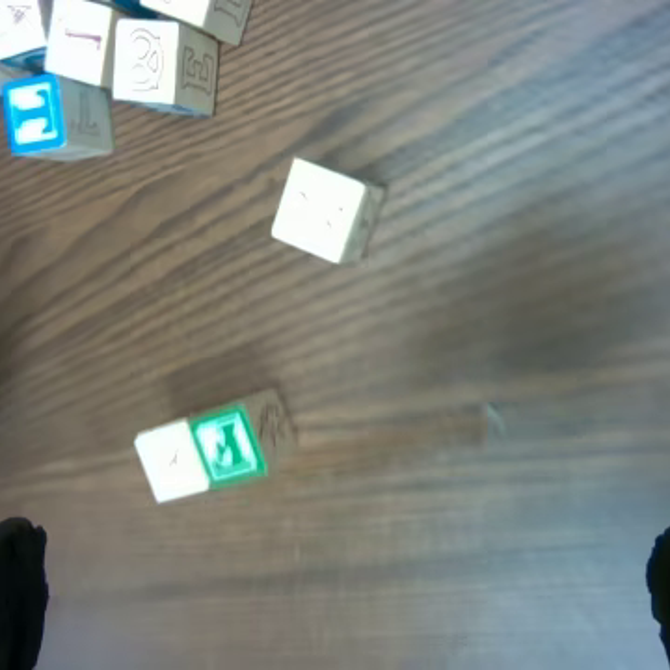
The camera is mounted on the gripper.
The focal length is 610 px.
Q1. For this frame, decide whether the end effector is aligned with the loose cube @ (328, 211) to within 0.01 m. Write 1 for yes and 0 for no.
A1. 0

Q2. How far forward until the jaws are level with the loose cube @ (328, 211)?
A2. 14.7 cm.

